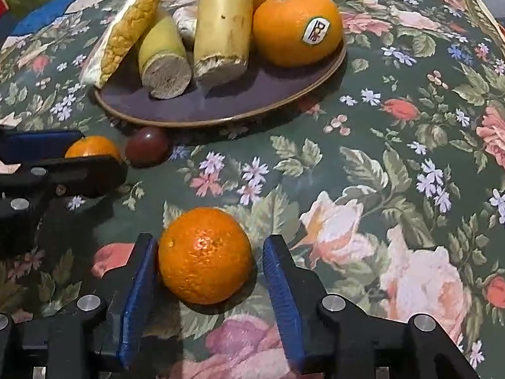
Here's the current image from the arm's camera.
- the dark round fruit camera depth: 167 mm
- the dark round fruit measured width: 25 mm
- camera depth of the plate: 198 mm
